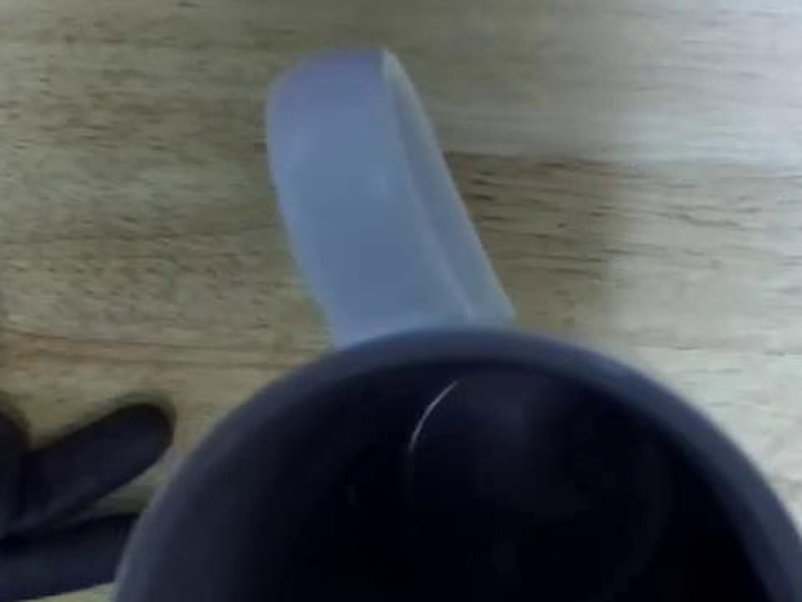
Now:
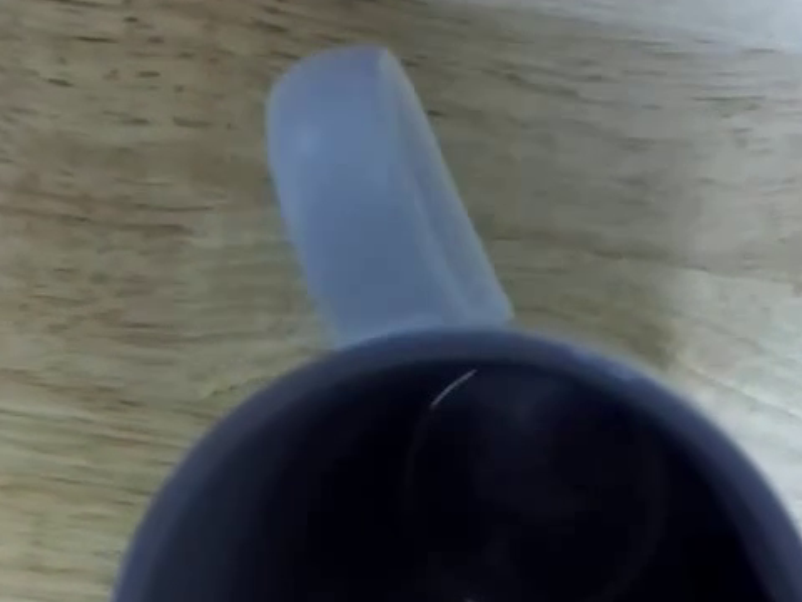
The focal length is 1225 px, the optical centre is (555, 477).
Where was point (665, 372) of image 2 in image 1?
out of view
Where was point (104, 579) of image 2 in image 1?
out of view
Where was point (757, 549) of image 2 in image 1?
on the gripper
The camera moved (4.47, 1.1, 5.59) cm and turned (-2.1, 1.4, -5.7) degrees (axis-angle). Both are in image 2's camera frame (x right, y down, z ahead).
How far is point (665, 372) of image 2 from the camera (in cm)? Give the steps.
In image 1: out of view, so can't triangulate
Depth: about 29.9 cm
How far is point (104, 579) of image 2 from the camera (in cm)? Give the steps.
In image 1: out of view, so can't triangulate
Depth: about 31.8 cm
